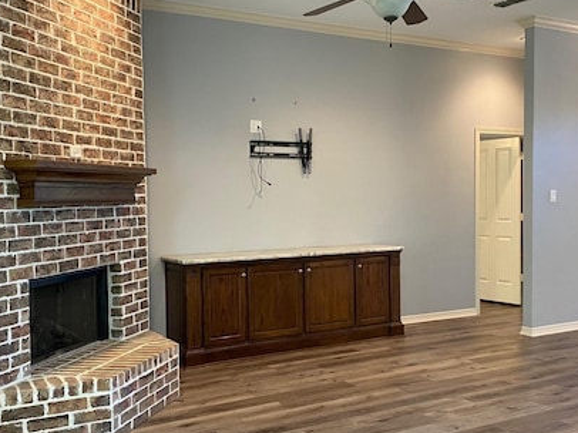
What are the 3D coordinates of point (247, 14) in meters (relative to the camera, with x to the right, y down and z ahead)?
(-0.35, -1.72, 5.75)

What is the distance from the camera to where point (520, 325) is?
6442mm

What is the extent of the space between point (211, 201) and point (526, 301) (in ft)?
9.94

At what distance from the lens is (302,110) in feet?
19.8

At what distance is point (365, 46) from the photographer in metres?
6.34

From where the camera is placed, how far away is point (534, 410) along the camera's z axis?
3.88 metres

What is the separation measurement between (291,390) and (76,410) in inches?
58.0

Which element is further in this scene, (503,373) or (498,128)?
(498,128)

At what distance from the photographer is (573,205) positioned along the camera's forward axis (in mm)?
6169

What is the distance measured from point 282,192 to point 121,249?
1.86m

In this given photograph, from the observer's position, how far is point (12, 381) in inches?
135

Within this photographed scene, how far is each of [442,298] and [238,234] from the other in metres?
2.39

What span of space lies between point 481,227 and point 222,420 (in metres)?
5.17

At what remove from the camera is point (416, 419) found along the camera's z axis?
378cm

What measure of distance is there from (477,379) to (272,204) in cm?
236

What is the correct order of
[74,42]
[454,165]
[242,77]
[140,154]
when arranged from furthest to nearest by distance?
[454,165], [242,77], [140,154], [74,42]

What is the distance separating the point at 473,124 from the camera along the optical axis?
694cm

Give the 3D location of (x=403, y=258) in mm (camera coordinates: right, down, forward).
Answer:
(1149, 422, 6583)

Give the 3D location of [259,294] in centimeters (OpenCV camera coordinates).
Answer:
(-24, 64, 543)

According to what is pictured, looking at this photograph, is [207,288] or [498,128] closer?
[207,288]

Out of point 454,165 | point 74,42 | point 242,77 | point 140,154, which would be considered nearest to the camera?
point 74,42

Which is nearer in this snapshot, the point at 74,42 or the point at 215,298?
the point at 74,42

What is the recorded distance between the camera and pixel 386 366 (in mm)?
4978
